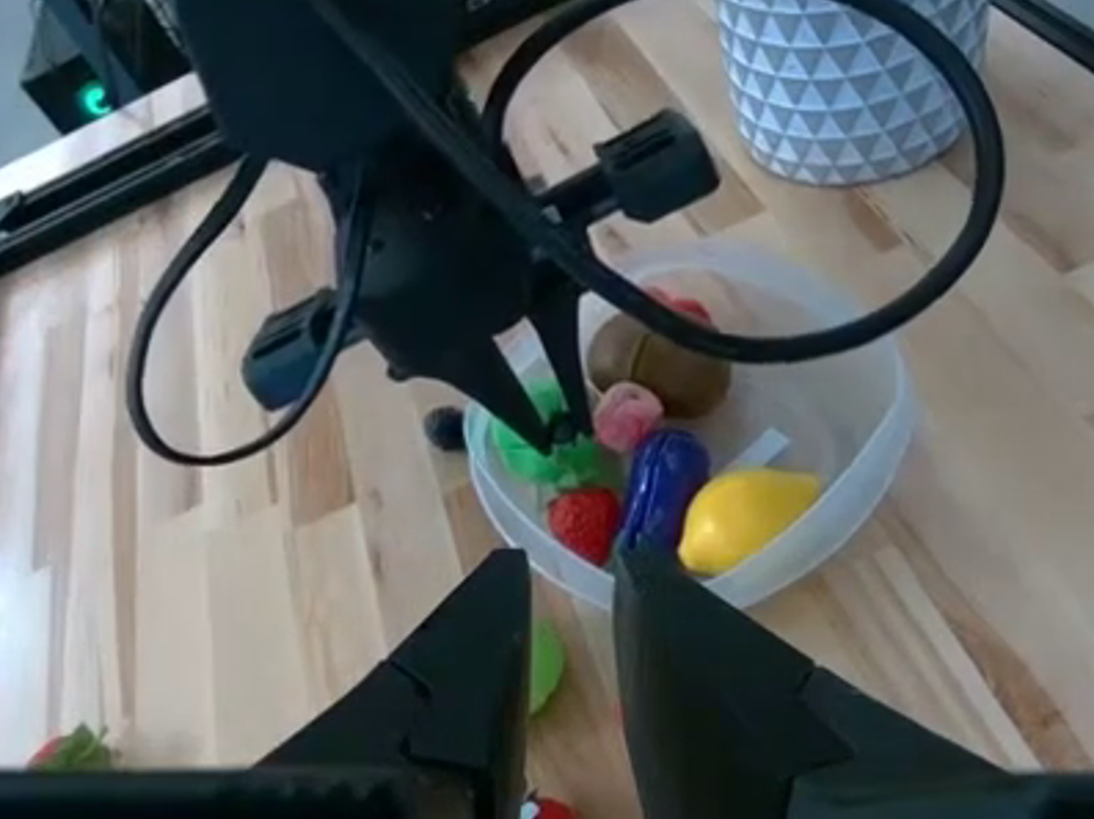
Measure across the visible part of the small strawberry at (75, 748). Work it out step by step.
Actual size ≈ 3.2 cm
Edges: (39, 748), (108, 748)
Apparent size = 108 - 39 = 69 px
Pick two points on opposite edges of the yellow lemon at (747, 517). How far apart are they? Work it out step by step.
Actual size ≈ 3.0 cm
Edges: (718, 478), (766, 542)
Apparent size = √((766 - 718)² + (542 - 478)²) = 80 px
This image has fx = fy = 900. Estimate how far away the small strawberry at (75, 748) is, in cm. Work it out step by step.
Distance = focal length × actual size / apparent size = 900 × 3.2 / 69 = 41.7 cm
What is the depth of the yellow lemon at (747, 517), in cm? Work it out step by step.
Distance = focal length × actual size / apparent size = 900 × 3.0 / 80 = 33.8 cm
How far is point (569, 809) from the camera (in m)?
0.331
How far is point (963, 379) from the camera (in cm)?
39.0
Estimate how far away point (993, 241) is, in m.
0.427
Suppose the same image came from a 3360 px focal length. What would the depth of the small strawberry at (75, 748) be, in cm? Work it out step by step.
Distance = focal length × actual size / apparent size = 3360 × 3.2 / 69 = 155.8 cm
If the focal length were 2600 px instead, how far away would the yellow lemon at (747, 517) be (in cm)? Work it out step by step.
Distance = focal length × actual size / apparent size = 2600 × 3.0 / 80 = 97.5 cm
